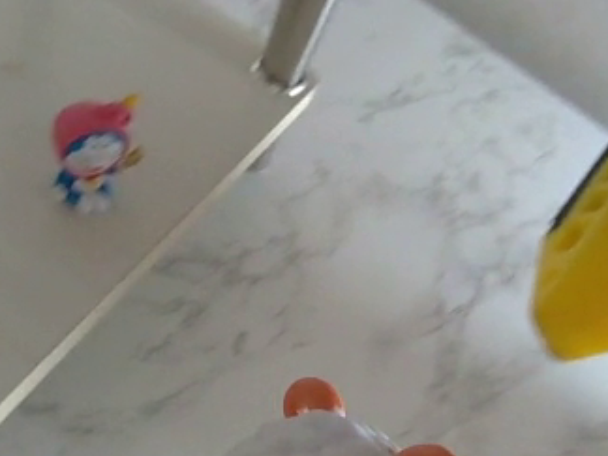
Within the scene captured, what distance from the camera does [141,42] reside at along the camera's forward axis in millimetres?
397

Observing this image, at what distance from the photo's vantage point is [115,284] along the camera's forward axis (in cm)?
29.3

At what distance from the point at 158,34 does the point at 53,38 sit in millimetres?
56

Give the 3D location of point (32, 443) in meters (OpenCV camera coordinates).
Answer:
(-0.114, 0.091, 0.305)

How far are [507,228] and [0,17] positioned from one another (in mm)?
337

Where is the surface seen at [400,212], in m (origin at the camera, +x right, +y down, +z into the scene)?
(0.063, -0.009, 0.481)

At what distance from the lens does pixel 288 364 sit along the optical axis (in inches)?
14.73

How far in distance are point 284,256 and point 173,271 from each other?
67 millimetres

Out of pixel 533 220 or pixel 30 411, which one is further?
pixel 533 220

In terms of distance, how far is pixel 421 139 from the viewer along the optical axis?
0.541 m

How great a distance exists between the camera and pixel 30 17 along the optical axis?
0.379m

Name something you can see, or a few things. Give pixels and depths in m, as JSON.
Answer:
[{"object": "red toy", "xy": [92, 152], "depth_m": 0.291}]

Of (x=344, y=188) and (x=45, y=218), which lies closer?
(x=45, y=218)

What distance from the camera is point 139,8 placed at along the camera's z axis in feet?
1.361

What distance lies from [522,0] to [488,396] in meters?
0.426

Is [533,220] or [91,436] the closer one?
[91,436]

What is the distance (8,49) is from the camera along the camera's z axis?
0.358 metres

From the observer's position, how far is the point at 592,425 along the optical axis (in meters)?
0.417
